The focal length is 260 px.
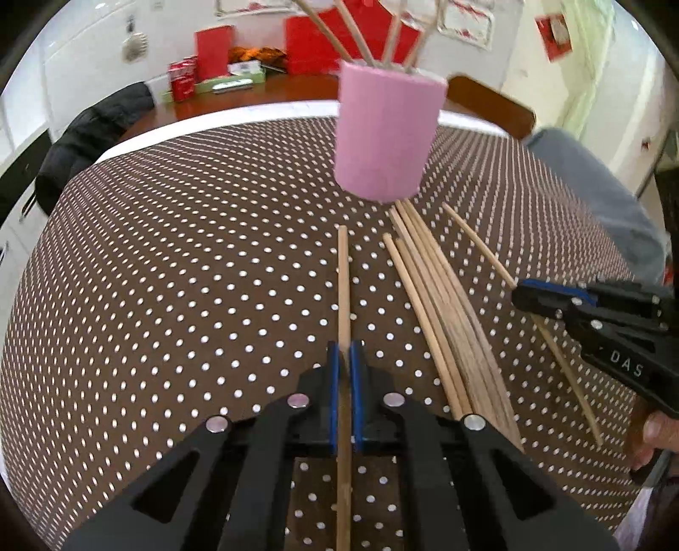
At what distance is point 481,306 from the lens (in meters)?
0.153

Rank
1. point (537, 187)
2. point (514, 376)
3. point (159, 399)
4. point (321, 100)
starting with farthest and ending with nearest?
point (321, 100) → point (537, 187) → point (514, 376) → point (159, 399)

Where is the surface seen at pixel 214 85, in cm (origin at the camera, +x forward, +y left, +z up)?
(46.9, 32.9, 51.4)

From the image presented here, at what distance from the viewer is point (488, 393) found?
114 mm

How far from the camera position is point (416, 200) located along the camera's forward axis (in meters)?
0.212

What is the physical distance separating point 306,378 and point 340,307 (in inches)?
2.26

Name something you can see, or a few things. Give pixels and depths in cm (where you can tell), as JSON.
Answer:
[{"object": "dark jacket", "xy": [98, 126]}, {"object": "round table", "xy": [169, 276], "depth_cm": 14.5}, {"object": "pink cup", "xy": [386, 135], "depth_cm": 15.5}]

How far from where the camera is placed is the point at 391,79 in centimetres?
12.1

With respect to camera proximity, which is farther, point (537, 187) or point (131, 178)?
point (537, 187)

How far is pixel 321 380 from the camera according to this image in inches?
3.46

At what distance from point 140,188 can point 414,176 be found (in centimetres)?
27.1

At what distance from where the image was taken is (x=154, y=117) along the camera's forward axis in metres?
0.360

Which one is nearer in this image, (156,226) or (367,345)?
(367,345)

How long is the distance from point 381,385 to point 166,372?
11.1cm

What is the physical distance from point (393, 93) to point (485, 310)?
0.150 metres

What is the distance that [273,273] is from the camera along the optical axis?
6.06 inches

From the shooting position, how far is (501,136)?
38.9 cm

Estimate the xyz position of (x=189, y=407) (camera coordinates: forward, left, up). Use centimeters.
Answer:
(10.3, 7.6, -6.1)
